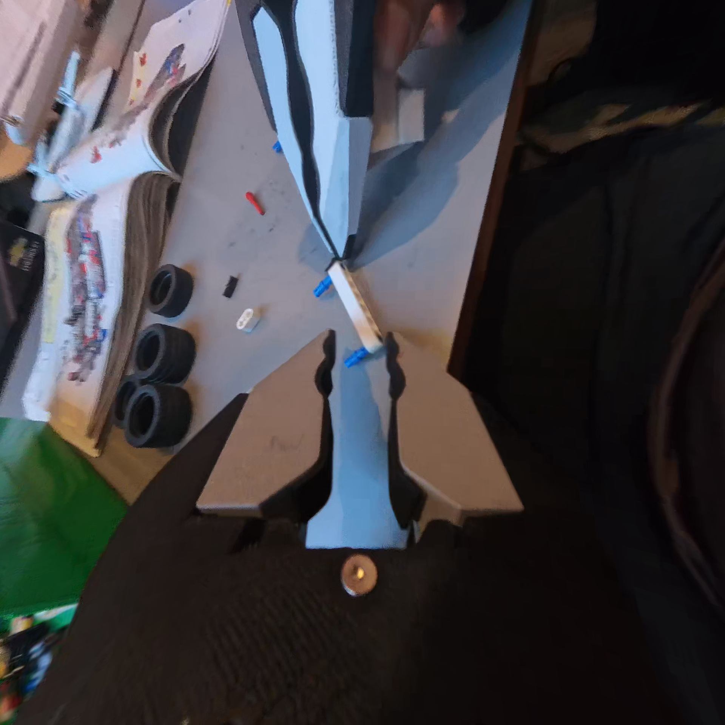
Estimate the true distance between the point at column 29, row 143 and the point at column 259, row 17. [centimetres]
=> 46.7 centimetres
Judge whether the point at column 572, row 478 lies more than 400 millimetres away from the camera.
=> no
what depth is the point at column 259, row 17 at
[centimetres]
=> 12.9 centimetres
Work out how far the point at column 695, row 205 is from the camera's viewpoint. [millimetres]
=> 174 millimetres
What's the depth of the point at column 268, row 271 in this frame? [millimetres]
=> 211 millimetres
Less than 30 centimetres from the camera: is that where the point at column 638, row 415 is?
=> yes
